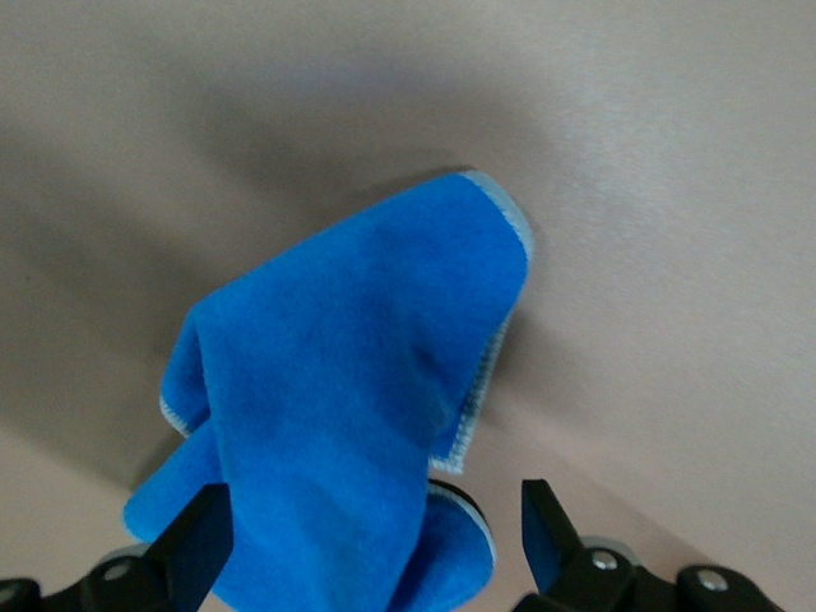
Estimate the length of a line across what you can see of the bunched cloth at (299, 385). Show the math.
Real span ~ 12.6 cm
Edge pixels: (167, 369), (479, 407)
Span in pixels = sqrt((479 - 167)**2 + (407 - 369)**2) = 314 px
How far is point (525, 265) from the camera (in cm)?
16.5
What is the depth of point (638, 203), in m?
0.168
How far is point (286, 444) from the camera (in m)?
0.162
